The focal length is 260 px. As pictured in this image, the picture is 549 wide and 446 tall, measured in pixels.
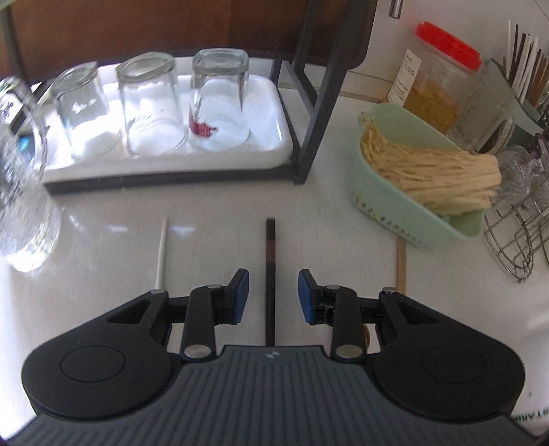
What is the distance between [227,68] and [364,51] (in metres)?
0.139

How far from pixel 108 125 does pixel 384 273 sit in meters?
0.314

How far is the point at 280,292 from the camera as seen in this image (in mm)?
186

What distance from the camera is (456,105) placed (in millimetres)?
251

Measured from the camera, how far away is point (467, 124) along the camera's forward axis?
0.304m

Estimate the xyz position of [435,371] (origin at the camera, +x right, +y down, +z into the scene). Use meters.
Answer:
(0.040, 0.038, 0.045)

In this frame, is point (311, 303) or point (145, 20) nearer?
point (311, 303)

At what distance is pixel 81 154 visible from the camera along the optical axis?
0.209m

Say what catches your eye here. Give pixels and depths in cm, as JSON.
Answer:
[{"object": "dark square chopstick", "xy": [270, 247], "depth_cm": 20.3}, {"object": "white countertop", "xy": [213, 209], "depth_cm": 21.4}]

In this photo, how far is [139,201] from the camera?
0.205 m

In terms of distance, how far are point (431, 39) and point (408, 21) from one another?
6.7cm

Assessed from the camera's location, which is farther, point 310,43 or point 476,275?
point 476,275

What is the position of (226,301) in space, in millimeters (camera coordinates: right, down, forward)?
(-18, 33, 93)

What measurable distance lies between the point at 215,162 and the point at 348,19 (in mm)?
154

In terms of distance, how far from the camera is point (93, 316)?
0.483 feet

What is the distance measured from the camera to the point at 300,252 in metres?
0.207

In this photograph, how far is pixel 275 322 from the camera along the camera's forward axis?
0.173 m

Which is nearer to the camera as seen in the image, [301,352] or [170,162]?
[301,352]
